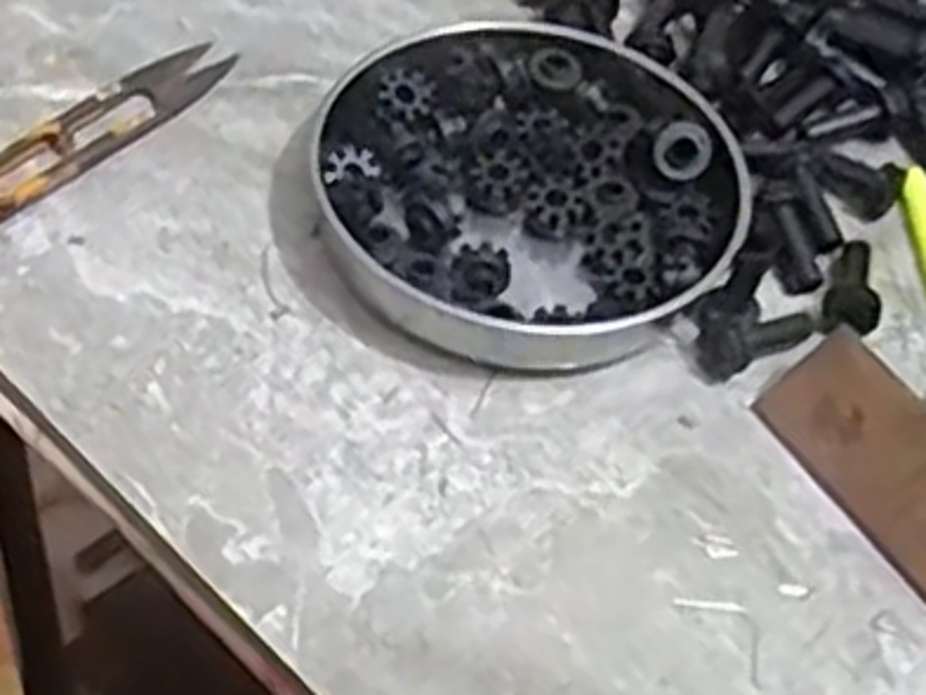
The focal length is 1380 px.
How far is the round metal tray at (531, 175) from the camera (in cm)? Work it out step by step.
Edge pixels: (316, 197), (753, 197)
Actual size ≈ 14.5 cm
Size in the image = 753 - 316 = 437 px
Distance = focal length * actual size / size in the image = 1380 * 14.5 / 437 = 45.8 cm
